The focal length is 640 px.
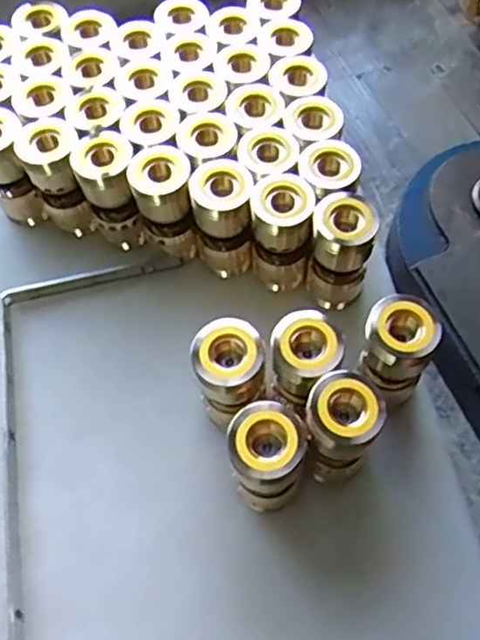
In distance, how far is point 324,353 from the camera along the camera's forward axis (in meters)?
0.352

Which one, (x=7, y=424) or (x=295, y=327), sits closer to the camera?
(x=295, y=327)

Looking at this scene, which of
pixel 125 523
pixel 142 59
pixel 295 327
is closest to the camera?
pixel 295 327

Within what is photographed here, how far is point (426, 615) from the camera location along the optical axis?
0.381 m

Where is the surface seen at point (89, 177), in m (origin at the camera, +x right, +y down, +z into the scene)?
(-0.101, -0.096, 0.430)

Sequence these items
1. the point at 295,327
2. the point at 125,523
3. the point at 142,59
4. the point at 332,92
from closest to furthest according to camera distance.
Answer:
the point at 295,327
the point at 125,523
the point at 142,59
the point at 332,92

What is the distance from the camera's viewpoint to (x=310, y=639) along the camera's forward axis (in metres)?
0.378

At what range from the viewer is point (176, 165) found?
1.386ft

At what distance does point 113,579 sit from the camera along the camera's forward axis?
39.8cm

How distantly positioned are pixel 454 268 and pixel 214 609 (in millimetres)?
262

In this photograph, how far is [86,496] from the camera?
421mm

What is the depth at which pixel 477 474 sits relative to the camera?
16.43 inches

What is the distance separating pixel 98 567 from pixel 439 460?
0.222 m

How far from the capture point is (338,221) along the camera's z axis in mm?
407

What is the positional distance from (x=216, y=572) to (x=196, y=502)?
0.043m

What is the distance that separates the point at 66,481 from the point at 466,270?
11.70 inches

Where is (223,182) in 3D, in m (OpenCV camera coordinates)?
(-0.011, -0.091, 0.418)

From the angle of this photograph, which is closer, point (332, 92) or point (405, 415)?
point (405, 415)

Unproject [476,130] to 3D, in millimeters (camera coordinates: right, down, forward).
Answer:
(206, -166, 540)

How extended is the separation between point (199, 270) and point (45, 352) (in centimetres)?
12.4

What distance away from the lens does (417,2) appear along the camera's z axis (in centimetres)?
60.6

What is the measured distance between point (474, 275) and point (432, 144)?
155 mm
